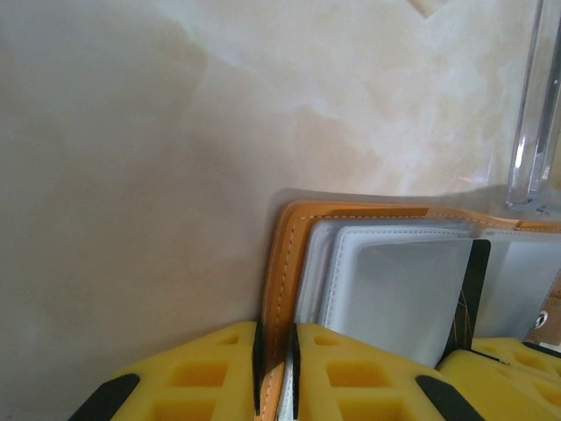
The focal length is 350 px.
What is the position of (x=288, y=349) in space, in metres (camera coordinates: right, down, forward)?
(0.004, 0.037, 0.093)

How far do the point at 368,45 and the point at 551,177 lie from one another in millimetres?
119

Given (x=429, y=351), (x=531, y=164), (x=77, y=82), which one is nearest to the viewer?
(x=77, y=82)

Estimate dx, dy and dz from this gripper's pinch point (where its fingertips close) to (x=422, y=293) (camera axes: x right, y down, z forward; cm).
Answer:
(4.7, -0.8, 1.8)

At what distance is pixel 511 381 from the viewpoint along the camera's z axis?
0.347ft

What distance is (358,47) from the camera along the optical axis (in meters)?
0.083

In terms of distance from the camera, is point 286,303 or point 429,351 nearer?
point 286,303

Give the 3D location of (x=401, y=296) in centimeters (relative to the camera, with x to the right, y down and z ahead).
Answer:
(3.9, 2.6, 10.7)

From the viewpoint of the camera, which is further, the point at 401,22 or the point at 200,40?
the point at 401,22

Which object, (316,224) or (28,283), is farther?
(316,224)

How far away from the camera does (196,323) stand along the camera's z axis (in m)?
0.083

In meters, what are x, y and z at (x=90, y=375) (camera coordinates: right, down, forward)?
(-0.039, 0.035, 0.073)

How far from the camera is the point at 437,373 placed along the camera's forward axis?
0.065m

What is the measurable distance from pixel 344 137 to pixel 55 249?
0.228 ft

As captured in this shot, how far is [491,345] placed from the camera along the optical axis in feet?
0.430

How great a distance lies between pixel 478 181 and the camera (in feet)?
0.431

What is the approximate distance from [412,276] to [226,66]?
82 millimetres

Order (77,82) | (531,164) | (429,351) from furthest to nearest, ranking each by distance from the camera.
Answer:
(531,164) > (429,351) > (77,82)

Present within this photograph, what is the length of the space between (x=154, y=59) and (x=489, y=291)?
140 millimetres

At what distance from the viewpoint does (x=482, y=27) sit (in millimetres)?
105

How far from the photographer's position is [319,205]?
0.088 meters

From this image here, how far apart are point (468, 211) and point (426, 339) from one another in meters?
0.051

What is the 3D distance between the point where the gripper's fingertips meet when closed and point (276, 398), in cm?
1.8

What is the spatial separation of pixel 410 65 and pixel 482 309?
0.099 m

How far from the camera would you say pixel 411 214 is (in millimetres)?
108

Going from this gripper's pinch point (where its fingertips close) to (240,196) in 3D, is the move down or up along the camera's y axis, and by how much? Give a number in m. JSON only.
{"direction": "up", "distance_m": 0.038}

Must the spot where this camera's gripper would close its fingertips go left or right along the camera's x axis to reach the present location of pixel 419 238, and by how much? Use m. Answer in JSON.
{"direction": "right", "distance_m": 0.042}
